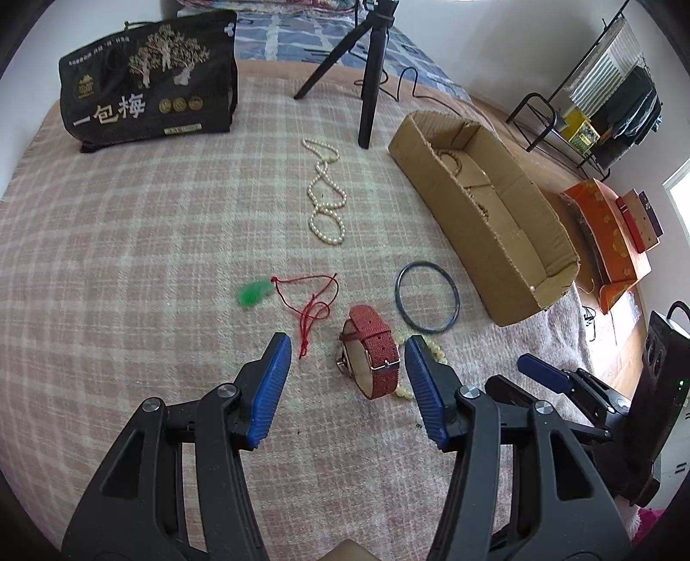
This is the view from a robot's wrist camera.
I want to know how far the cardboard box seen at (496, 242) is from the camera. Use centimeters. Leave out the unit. 20.7
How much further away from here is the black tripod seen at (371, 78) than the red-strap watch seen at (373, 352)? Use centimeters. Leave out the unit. 10.2
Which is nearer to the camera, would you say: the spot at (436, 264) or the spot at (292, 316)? spot at (292, 316)
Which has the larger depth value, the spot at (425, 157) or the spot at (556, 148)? spot at (556, 148)
